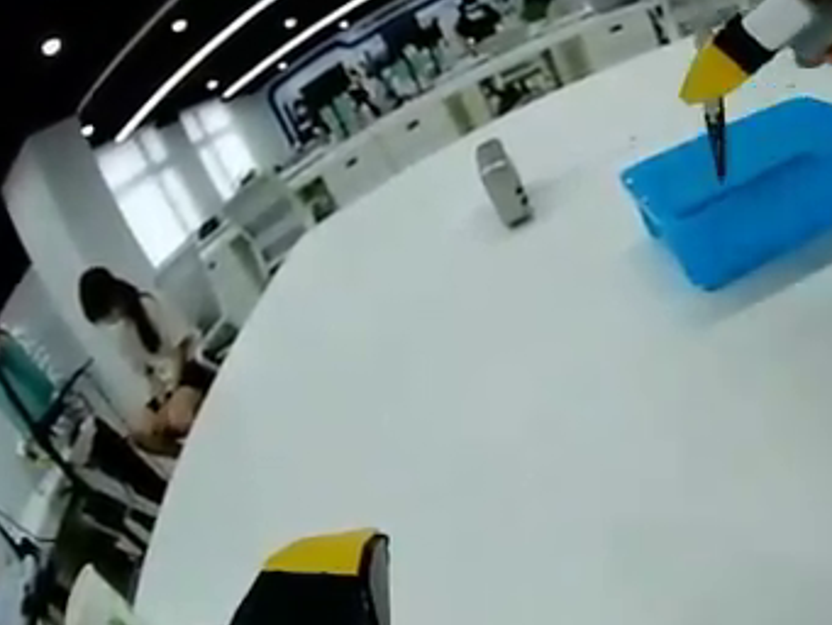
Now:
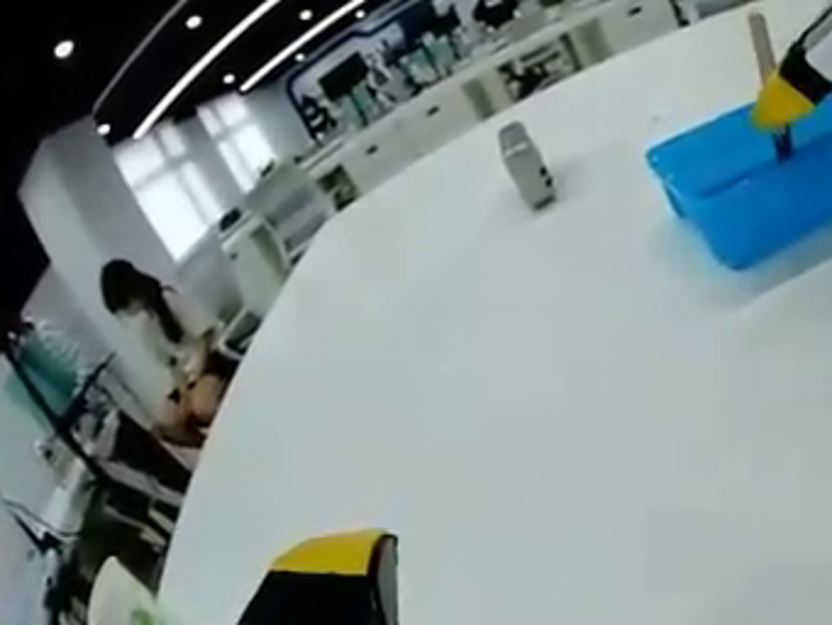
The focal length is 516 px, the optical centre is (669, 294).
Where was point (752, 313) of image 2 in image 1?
[724, 334]
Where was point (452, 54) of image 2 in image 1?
[433, 68]
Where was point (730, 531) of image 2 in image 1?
[701, 549]
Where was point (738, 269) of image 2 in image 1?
[710, 290]
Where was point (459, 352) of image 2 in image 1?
[434, 369]
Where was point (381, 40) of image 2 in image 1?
[364, 51]
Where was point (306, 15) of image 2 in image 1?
[290, 23]
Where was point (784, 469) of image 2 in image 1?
[754, 489]
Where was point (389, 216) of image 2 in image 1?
[367, 228]
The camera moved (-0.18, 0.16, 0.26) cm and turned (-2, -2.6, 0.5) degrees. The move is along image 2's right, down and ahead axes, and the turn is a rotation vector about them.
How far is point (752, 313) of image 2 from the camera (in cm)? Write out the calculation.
Match in image 1: (724, 334)
Lens distortion: small
Without the rotation = (724, 334) rotated by (2, 2.6, -0.5) degrees = (748, 316)
Parallax in x = 748 - 752 = -4 px, too small to triangulate
Depth by eye: about 27.8 cm
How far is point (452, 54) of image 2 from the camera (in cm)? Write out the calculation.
Match in image 1: (433, 68)
Lens distortion: too large to triangulate
Depth by eye: about 455.1 cm
